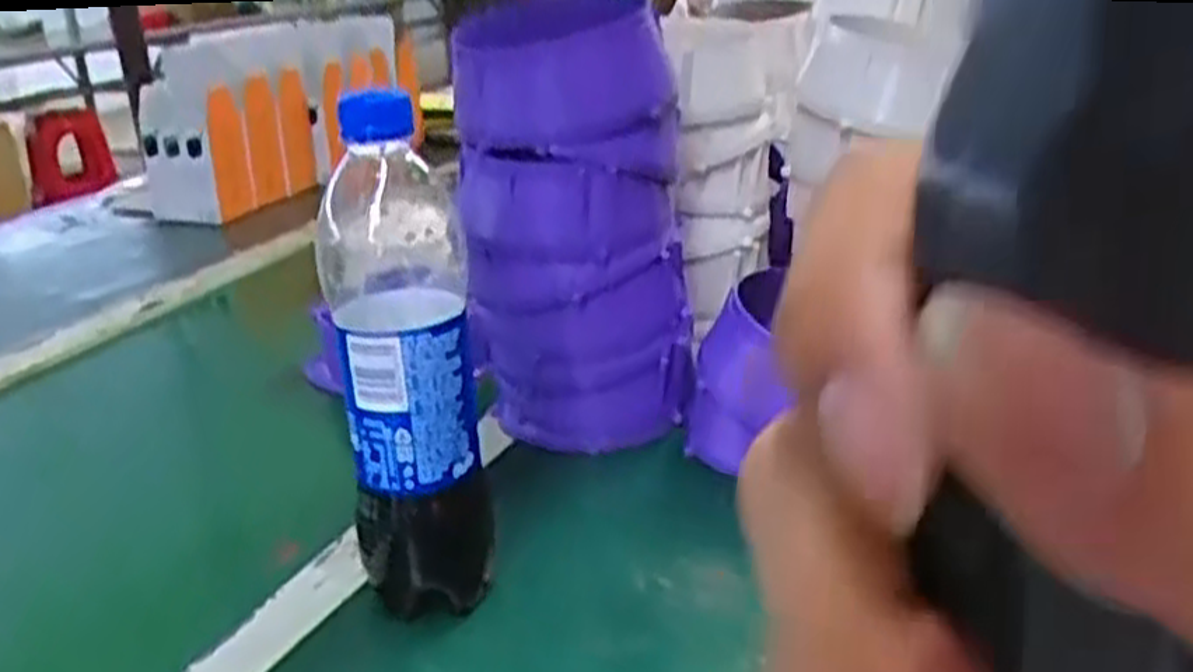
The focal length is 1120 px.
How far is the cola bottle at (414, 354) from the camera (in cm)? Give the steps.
Edges: (374, 88), (428, 610)
Real size ≈ 23.3 cm
Apparent size = √((428 − 374)² + (610 − 88)²) = 525 px
Depth = focal length × real size / apparent size = 1120 × 23.3 / 525 = 49.7 cm
